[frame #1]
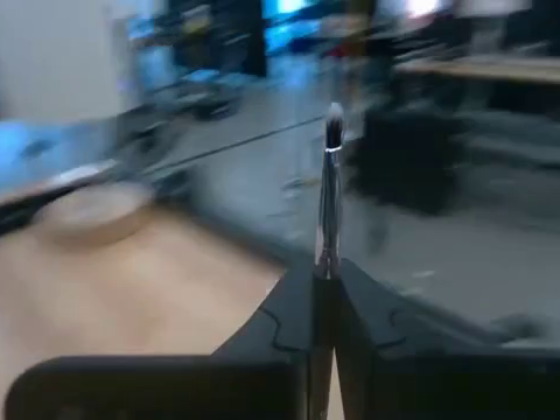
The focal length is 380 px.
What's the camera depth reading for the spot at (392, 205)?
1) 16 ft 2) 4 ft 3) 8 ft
3
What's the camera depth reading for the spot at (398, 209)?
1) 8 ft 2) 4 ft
1
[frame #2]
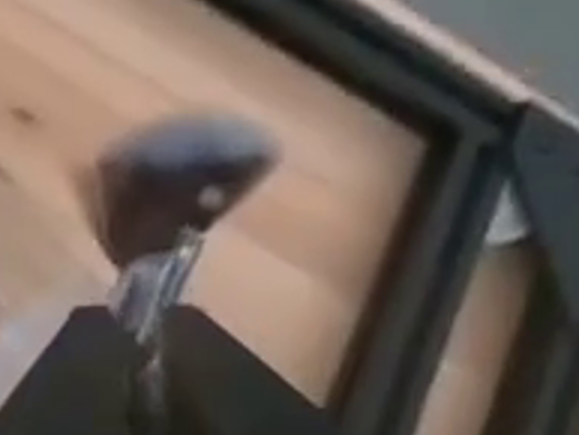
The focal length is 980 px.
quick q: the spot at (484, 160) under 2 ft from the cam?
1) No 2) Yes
2
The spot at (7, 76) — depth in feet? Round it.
1 ft.
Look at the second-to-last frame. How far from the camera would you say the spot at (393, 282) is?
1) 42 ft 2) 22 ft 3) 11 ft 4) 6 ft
4
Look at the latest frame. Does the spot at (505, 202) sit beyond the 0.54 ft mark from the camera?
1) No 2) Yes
2
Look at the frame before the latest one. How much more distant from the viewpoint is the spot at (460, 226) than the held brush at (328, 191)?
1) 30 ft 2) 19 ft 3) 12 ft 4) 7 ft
4
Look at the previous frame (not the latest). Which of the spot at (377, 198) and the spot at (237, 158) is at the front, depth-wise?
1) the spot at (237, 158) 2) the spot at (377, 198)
2
